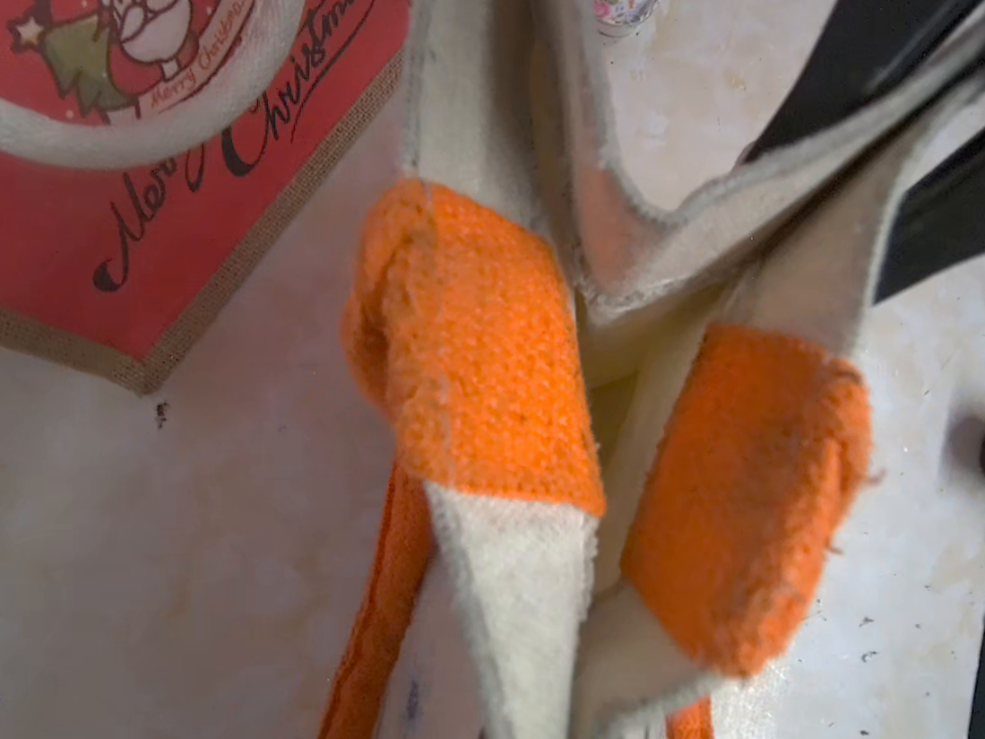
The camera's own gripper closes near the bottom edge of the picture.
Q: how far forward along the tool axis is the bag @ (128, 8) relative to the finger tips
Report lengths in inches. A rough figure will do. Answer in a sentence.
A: Ignoring sideways offset, the bag @ (128, 8) is ahead of the fingertips along the approach axis by 7 inches.
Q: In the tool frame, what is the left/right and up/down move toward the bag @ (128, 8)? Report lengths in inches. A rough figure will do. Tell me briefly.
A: Shift 6 inches to the left and 4 inches up.
